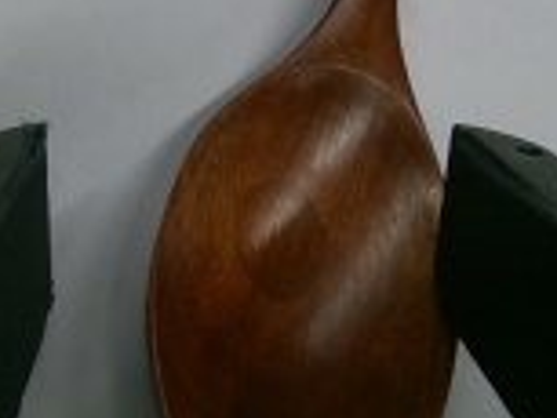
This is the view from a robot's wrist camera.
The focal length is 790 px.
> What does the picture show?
It shows a shiny brown wooden spoon on a light grey surface, seen between two dark gripper fingers.
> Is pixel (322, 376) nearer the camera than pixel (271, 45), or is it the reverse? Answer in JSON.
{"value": "pixel (322, 376)"}
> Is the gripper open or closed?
Open
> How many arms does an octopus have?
Eight
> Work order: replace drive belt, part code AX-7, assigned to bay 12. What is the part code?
AX-7
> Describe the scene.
A glossy brown wooden spoon lies on a plain light grey surface, with its bowl filling the middle of the view and its handle running out of the top. Dark gripper fingers show at the left and right edges, the right one beside the spoon's bowl. Light reflects in streaks on the spoon.
